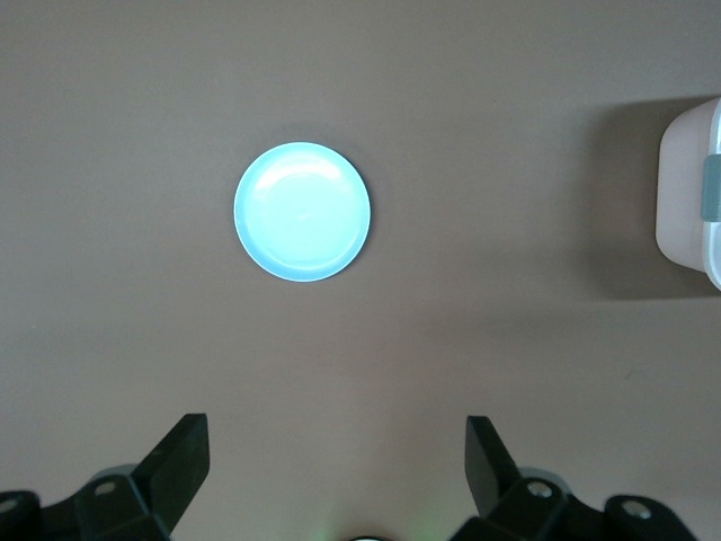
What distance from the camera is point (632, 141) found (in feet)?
1.83

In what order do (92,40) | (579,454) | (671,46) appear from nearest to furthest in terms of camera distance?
(671,46)
(92,40)
(579,454)

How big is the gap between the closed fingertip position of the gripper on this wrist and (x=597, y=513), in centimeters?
9.0

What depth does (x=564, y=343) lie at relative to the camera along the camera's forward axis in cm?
61.0

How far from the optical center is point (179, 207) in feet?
2.02

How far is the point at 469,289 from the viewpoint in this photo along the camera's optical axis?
60.6cm

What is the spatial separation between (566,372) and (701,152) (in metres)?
0.32

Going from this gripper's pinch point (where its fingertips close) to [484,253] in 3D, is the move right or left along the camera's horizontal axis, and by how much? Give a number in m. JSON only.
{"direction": "right", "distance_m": 0.175}

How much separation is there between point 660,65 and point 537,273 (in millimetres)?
296

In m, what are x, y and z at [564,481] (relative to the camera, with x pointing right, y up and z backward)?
(0.300, -0.308, -0.646)

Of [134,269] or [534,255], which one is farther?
[134,269]

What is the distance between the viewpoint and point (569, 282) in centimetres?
59.4

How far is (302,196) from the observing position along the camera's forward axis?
59.4 cm

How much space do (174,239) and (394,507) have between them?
524 millimetres

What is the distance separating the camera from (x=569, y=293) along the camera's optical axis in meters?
0.60

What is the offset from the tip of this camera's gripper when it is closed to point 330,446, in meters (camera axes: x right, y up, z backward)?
(-0.041, -0.199, -0.498)

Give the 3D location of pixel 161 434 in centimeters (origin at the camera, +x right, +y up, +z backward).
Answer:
(-31.7, -24.9, -67.9)

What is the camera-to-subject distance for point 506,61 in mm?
551

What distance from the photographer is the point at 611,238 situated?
0.58 m

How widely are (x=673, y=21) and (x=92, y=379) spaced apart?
3.073ft

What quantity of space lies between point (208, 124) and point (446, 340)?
445 millimetres

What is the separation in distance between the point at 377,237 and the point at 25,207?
0.52m

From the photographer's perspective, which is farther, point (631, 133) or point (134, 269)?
point (134, 269)

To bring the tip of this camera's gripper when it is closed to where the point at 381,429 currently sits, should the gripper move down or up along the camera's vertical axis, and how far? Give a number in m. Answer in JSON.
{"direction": "down", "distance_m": 0.169}

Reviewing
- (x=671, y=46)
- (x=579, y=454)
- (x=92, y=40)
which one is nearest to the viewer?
(x=671, y=46)

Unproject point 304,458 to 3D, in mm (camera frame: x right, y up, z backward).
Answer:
(-91, -281, -669)

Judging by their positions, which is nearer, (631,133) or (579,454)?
(631,133)
